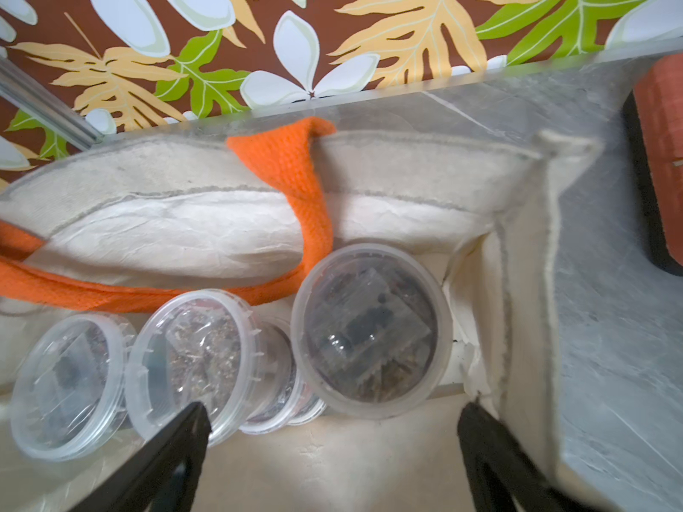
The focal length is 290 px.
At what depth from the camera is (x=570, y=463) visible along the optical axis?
0.240 meters

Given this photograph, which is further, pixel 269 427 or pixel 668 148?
pixel 668 148

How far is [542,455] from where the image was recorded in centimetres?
6.5

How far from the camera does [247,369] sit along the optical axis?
13.0 cm

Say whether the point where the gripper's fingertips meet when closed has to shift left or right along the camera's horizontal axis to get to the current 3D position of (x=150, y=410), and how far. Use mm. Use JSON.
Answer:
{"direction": "left", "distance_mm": 89}

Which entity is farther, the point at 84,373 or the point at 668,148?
the point at 668,148

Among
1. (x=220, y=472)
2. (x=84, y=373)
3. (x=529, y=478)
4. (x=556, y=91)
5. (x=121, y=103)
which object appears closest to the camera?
(x=529, y=478)

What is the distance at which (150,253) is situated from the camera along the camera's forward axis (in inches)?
6.92

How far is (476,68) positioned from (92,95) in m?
0.635

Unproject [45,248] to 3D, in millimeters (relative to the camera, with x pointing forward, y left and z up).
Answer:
(147, 158, 4)

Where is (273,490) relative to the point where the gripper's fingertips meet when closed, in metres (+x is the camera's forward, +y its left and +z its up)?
(0.138, 0.053, -0.129)

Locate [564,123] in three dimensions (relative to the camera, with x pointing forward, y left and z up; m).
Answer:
(0.335, -0.253, 0.141)

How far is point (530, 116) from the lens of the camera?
348mm

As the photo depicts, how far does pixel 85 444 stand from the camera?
5.35 inches

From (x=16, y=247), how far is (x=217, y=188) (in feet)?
0.360

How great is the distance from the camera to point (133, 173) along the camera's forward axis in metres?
0.126

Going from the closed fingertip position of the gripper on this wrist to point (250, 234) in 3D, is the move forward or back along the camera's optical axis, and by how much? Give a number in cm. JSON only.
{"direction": "forward", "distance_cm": 6.7}

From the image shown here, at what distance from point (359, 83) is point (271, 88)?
14.1 cm

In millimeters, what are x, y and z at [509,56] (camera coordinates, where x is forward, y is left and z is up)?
(392, -225, 250)

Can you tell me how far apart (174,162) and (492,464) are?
5.84 inches

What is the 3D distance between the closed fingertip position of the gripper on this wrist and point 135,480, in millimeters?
54

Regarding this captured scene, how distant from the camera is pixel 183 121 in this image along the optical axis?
52.3 cm

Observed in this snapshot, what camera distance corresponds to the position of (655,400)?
241 mm

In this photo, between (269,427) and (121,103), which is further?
(121,103)

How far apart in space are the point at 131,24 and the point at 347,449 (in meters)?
0.548

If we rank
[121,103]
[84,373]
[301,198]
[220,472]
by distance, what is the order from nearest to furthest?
[301,198]
[84,373]
[220,472]
[121,103]

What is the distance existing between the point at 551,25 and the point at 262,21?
1.172 ft
